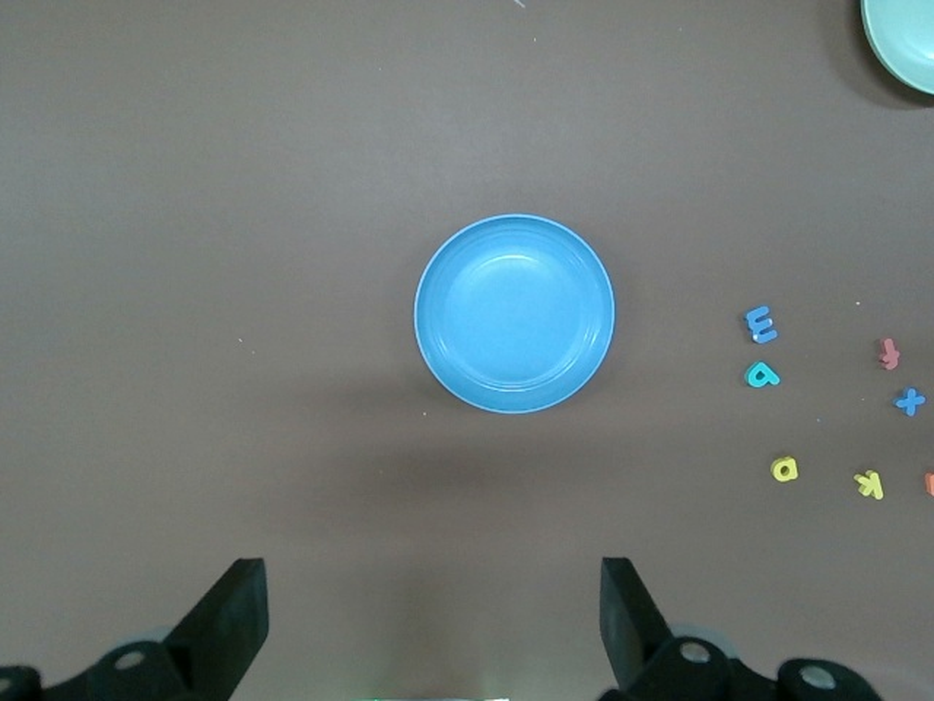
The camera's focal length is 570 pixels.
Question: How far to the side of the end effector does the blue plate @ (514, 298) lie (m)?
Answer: It's 0.053m right.

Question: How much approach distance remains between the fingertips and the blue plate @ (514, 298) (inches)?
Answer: The blue plate @ (514, 298): 16.5in.

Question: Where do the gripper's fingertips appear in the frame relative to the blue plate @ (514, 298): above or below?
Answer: In the frame, the gripper's fingertips are below the blue plate @ (514, 298).

